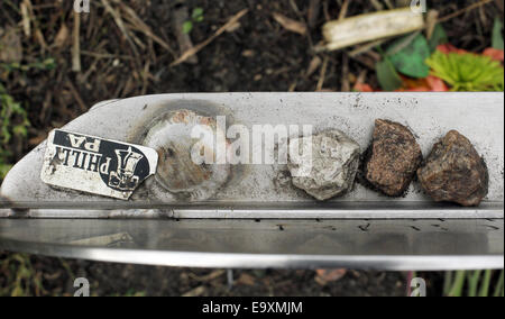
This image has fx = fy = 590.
- depth of the gray stone seen at (327,165)
- around 9.6 inches
- What does the black and white sticker seen at (97,164) measure lengthwise?
- around 1.9 inches
- What's the distance between the brown rock seen at (392,158) and the twig seen at (209,39)?
- around 5.5 inches
- Give me the direct distance from the black and white sticker seen at (97,164) to the green leaf seen at (411,56).
- around 6.9 inches
